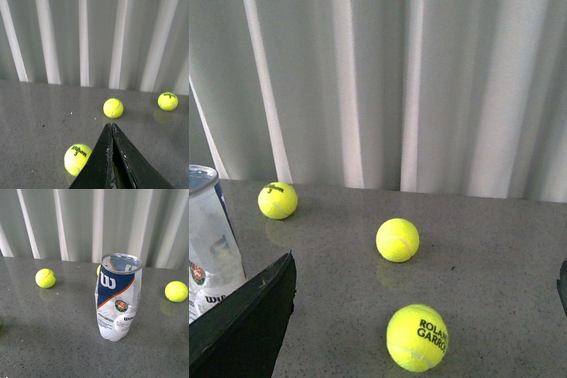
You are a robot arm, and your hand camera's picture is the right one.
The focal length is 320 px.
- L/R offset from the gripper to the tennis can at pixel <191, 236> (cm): left by 18
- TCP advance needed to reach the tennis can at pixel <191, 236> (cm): 13
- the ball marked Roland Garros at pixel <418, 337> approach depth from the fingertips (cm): 12
